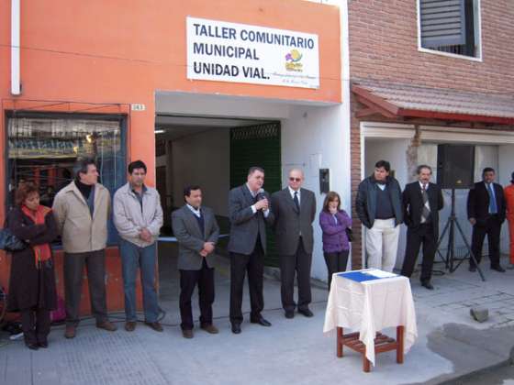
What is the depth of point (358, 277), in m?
4.74
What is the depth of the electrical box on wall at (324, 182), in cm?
795.3
